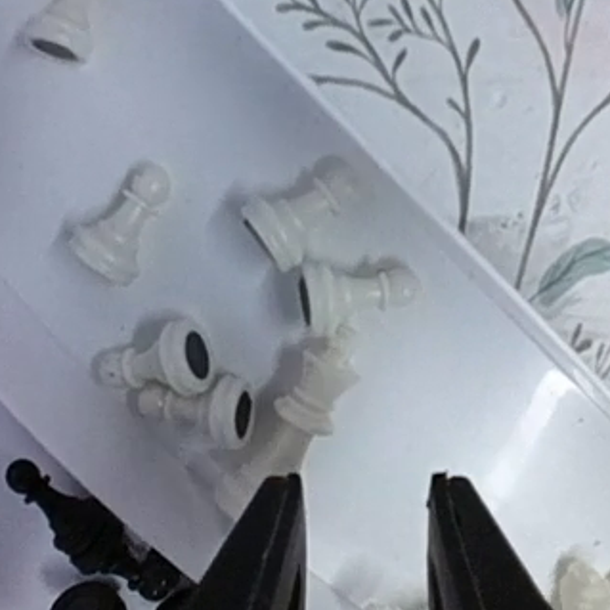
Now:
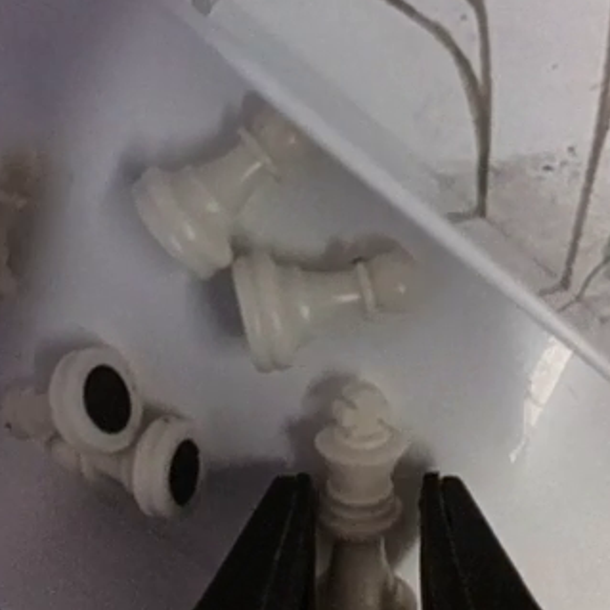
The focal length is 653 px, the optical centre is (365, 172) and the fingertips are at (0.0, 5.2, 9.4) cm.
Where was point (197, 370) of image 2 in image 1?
[259, 343]
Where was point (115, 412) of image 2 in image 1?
[201, 365]
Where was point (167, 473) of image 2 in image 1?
[234, 412]
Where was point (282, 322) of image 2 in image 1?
[334, 303]
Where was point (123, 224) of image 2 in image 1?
[221, 238]
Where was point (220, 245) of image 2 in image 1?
[299, 250]
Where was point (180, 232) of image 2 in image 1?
[278, 235]
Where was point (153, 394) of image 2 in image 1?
[221, 361]
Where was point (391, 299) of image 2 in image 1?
[398, 299]
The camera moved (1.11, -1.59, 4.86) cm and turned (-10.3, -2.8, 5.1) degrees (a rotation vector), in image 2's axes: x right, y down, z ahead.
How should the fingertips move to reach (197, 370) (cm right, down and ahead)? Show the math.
Same point in image 1: (259, 343)
Lens distortion: large, but it mostly cancels out here
Corrected for the turn = (259, 343) rotated by (10.3, 2.8, -5.1) degrees = (304, 228)
Shift in y = 228 - 370 = -142 px
Pixels from centre = 228 - 172 = 56 px
Depth = (focal length * move down - pixels from centre * move ahead) / shift = (653 * (-1.59) - 56 * 4.86) / (-142) = (-1038.27 - 272.16) / (-142) = -1310.43 / (-142) = 9.2 cm
Right of the camera ~ -2.5 cm
Down from the camera ~ 2.9 cm
From the fingertips = (right, down, depth) - fingertips = (-2.5, 2.9, 9.2) - (0.0, 5.2, 9.4) = (-2.5, -2.3, -0.2) cm
If I closed now, would that point be between the fingertips? no
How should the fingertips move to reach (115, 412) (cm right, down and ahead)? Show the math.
Same point in image 1: (201, 365)
Lens distortion: large, but it mostly cancels out here
Corrected for the turn = (201, 365) rotated by (10.3, 2.8, -5.1) degrees = (252, 253)
Shift in y = 253 - 412 = -159 px
Pixels from centre = 253 - 172 = 81 px
Depth = (focal length * move down - pixels from centre * move ahead) / shift = (653 * (-1.59) - 81 * 4.86) / (-159) = (-1038.27 - 393.66) / (-159) = -1431.93 / (-159) = 9.0 cm
Right of the camera ~ -3.8 cm
Down from the camera ~ 3.6 cm
From the fingertips = (right, down, depth) - fingertips = (-3.8, 3.6, 9.0) - (0.0, 5.2, 9.4) = (-3.8, -1.6, -0.4) cm
If I closed now, would that point be between the fingertips? maybe
